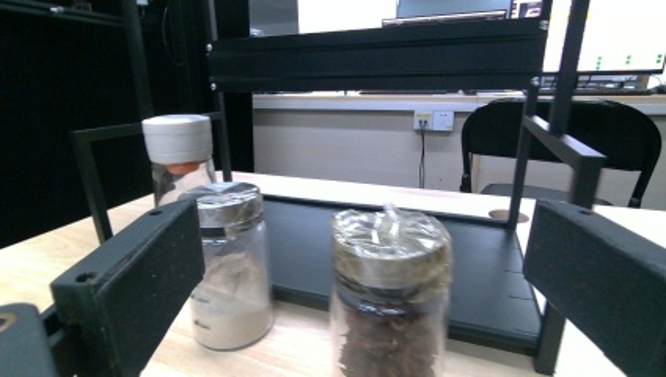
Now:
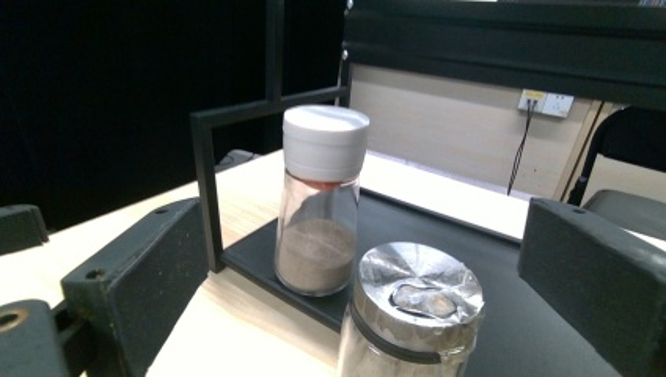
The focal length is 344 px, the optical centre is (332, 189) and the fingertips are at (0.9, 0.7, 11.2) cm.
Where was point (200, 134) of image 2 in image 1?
[80, 147]
